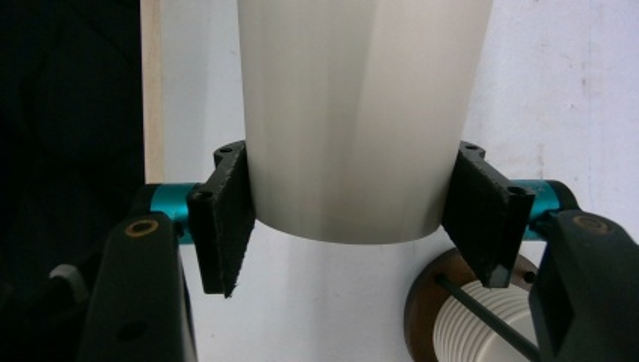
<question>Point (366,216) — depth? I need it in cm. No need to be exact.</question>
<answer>8</answer>
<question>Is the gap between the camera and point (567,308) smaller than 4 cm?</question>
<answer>No.</answer>
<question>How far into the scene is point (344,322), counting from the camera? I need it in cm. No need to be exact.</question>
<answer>22</answer>
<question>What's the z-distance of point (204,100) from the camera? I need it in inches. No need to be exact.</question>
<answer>8</answer>
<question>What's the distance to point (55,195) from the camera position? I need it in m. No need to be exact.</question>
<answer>0.31</answer>
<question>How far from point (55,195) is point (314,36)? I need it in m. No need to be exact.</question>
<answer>0.35</answer>
